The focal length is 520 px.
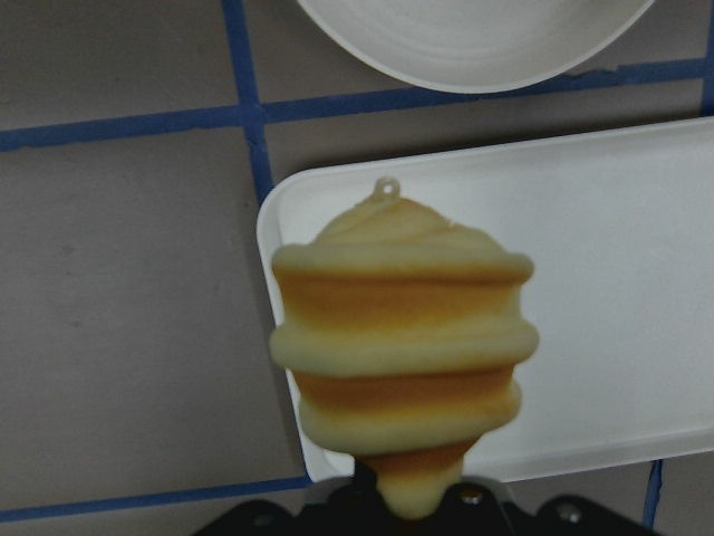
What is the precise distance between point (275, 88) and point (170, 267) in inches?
4.45

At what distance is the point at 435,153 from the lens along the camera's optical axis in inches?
10.38

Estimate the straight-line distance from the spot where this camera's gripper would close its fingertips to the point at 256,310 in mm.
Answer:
161

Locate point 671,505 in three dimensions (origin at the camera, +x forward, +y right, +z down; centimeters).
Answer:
(37.4, 22.7, 17.2)

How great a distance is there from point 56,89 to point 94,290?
0.107 m

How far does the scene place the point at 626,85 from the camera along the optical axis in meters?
0.265

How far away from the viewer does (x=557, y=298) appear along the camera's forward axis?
307mm

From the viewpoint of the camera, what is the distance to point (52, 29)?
241mm

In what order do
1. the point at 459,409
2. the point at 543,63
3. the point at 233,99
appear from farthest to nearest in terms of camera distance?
the point at 233,99, the point at 543,63, the point at 459,409

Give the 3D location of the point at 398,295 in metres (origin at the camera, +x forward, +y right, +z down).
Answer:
(0.107, 0.008, 0.006)

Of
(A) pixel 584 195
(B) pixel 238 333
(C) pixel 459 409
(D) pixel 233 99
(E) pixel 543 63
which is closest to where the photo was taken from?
(C) pixel 459 409

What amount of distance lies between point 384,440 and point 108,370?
25.4 cm

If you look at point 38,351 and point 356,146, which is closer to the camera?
point 356,146

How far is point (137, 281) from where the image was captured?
11.42 inches

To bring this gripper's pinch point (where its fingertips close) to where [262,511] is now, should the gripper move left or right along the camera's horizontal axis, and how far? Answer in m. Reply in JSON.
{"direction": "left", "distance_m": 0.031}

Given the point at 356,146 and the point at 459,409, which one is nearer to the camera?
the point at 459,409

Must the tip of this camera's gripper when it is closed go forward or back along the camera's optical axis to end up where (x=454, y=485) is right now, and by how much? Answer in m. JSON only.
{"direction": "back", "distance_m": 0.041}

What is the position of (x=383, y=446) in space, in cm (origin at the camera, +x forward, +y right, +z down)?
(11.1, 0.5, 3.8)

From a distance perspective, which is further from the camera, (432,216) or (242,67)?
(242,67)

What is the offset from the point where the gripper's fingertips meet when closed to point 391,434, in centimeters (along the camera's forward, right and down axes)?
(-5.0, -0.5, -2.2)

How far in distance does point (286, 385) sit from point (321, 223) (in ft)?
0.353

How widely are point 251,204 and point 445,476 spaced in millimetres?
192

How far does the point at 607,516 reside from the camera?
104 millimetres

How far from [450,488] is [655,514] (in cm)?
35.0

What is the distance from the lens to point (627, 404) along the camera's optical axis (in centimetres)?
33.8

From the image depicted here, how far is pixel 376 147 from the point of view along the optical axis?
0.270 metres

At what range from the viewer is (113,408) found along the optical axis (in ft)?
1.048
